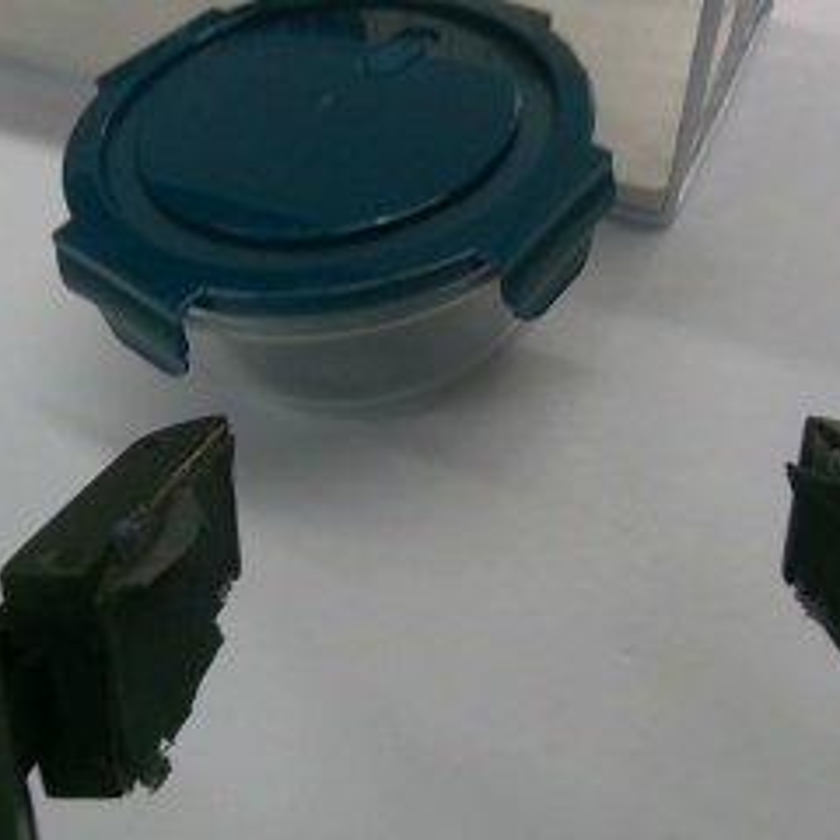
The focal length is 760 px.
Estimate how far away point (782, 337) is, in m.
0.240
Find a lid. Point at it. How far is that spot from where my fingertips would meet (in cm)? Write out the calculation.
Where the fingertips would meet: pixel (506, 463), depth: about 11.2 cm
Lid: pixel (330, 155), depth: about 19.8 cm
Ahead = object depth - fingertip depth = 19.8 - 11.2 = 8.6 cm
Right of the fingertips: about -3.9 cm
Down from the fingertips: about -7.5 cm
Total distance = sqrt(ahead^2 + right^2 + down^2) = sqrt(8.6^2 + (-3.9)^2 + (-7.5)^2) = 12.1 cm
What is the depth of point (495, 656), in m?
0.189
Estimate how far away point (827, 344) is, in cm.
23.8
